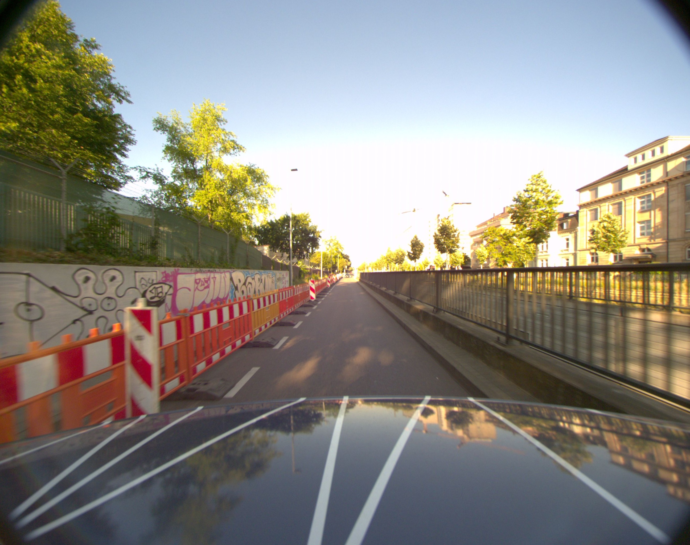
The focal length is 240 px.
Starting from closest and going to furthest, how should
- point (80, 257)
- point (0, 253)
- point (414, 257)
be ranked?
point (0, 253) < point (80, 257) < point (414, 257)

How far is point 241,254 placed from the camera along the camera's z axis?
14544mm

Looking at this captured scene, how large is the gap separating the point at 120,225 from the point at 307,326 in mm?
6117

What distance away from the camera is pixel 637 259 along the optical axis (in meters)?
35.5

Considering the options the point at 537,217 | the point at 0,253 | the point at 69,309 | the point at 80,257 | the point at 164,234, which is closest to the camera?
the point at 69,309

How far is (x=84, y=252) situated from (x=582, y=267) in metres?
61.9

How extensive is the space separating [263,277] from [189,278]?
20.8ft

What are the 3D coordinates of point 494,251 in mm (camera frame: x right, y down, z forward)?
(41707, -6606, 68082)

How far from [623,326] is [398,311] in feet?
19.5

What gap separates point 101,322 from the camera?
4.72m

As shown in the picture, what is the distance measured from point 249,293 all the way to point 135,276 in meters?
6.41

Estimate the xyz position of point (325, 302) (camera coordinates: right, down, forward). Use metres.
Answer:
(-1.25, 1.59, 14.20)

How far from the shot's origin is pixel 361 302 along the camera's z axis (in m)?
13.2

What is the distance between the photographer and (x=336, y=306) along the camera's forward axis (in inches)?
486

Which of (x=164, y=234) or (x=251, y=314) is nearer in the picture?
(x=251, y=314)

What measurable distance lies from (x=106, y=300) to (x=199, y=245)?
620 cm

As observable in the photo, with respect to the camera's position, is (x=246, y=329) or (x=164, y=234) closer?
(x=246, y=329)

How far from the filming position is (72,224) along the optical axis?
572 centimetres

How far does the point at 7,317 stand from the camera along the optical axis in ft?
11.3

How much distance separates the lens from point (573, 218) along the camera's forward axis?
4567 cm

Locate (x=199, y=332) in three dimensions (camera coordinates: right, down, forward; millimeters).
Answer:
(-2154, 841, 3550)

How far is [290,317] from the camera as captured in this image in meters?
9.37

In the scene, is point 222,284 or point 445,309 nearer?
point 445,309
